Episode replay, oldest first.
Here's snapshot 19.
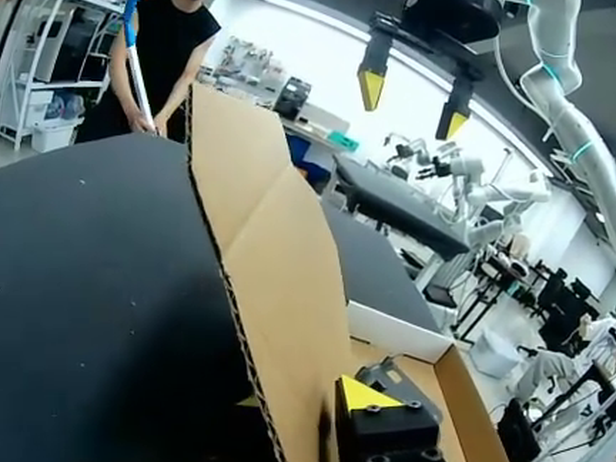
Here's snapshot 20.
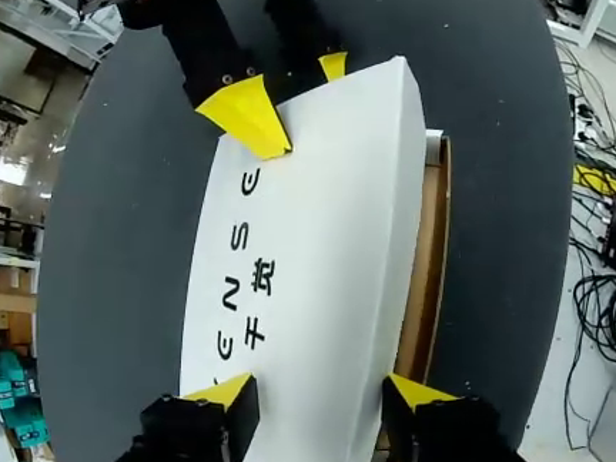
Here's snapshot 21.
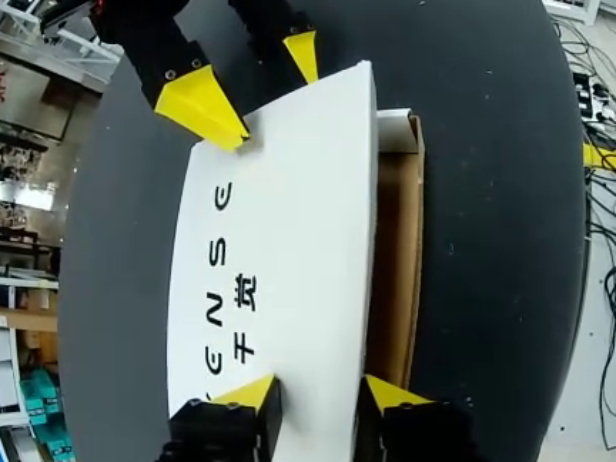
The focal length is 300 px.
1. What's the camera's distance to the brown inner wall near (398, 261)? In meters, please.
0.14 m
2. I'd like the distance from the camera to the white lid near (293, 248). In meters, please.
0.11 m
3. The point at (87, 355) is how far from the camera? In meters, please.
0.31 m
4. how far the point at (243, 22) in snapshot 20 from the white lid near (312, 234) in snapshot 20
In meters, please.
0.30 m
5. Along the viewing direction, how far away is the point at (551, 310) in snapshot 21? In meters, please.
0.11 m
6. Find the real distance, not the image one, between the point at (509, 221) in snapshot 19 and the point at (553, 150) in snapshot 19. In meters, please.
4.30 m
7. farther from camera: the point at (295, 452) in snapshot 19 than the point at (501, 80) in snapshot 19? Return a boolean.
false
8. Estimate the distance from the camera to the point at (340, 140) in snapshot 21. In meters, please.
0.10 m
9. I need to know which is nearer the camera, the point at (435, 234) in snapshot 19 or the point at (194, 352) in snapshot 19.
the point at (194, 352) in snapshot 19
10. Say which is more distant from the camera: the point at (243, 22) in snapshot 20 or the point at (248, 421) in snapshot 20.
the point at (243, 22) in snapshot 20
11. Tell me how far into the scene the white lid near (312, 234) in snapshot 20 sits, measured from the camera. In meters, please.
0.11 m
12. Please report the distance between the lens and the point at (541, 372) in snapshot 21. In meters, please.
0.10 m
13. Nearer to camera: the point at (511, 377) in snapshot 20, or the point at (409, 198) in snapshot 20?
the point at (409, 198) in snapshot 20
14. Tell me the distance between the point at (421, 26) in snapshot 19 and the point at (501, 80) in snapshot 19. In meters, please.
5.20 m
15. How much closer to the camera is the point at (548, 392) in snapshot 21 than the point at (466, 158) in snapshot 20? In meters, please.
0.07 m
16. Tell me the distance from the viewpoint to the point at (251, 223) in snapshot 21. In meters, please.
0.12 m
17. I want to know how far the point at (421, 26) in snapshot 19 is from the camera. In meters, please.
0.24 m
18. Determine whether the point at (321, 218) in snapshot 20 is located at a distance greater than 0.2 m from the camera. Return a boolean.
false
